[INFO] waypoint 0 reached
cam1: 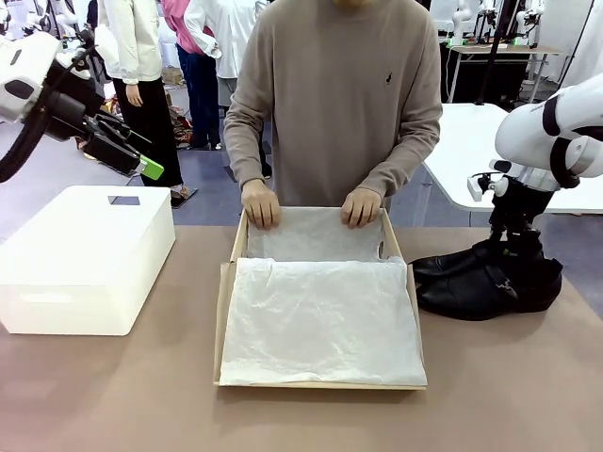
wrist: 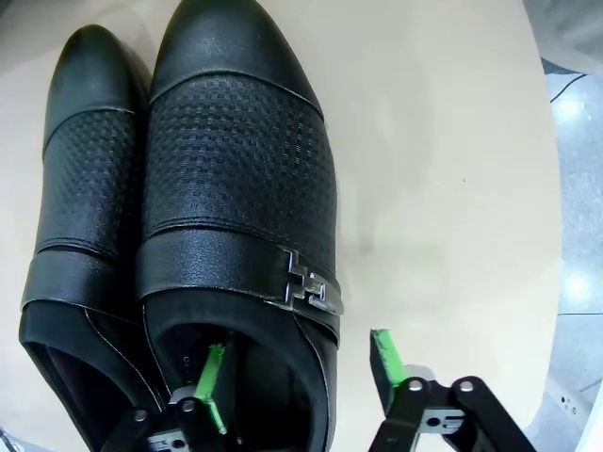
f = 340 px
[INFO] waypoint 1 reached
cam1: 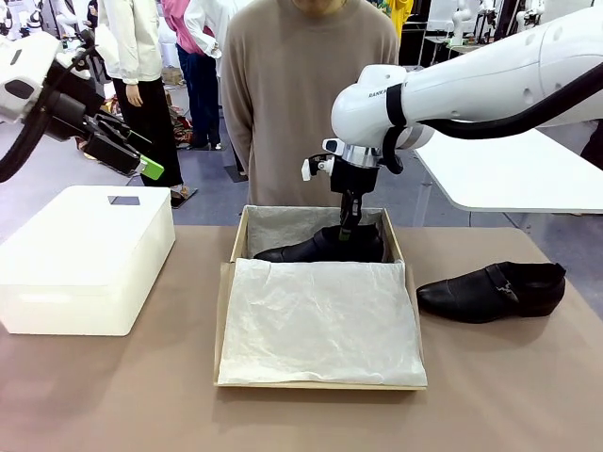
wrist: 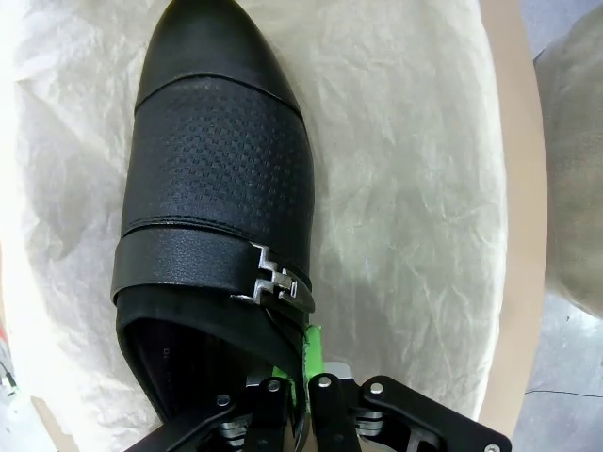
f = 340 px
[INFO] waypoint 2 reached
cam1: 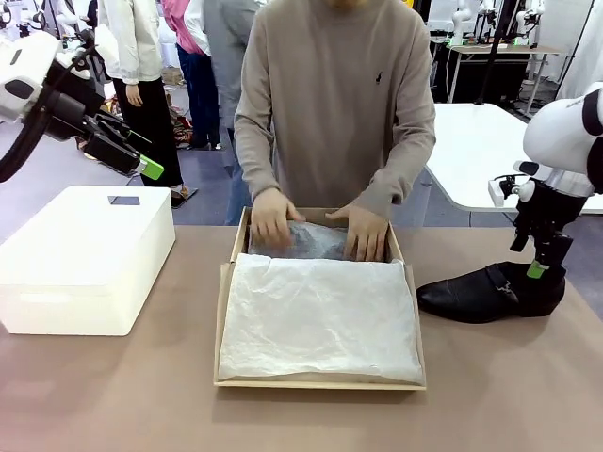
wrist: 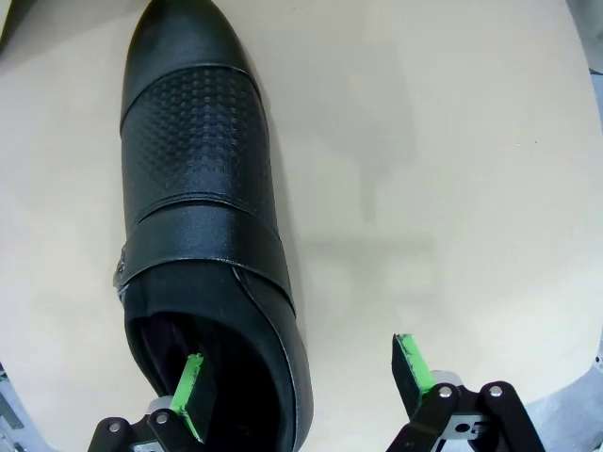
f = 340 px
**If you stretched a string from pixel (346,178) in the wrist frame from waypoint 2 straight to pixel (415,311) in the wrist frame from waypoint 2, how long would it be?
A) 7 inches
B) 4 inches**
B

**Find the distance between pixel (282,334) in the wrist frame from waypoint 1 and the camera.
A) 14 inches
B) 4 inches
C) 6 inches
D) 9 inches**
B

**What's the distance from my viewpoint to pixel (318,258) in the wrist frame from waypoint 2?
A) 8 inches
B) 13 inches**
A

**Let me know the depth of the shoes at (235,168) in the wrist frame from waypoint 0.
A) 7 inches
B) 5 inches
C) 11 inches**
B

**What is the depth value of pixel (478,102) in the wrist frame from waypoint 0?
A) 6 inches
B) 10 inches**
A

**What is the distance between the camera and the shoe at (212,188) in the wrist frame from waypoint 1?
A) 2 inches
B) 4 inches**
B

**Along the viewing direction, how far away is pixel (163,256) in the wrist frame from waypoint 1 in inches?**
4 inches

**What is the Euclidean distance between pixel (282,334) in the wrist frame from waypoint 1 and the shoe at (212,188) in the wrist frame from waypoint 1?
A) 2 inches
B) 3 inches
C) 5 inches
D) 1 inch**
A

